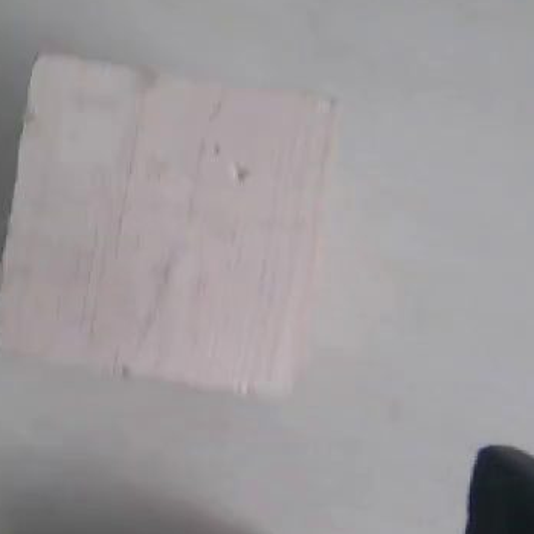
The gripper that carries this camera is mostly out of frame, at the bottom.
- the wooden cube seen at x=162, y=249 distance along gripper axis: 0.08 metres
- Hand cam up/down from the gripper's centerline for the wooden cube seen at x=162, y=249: up
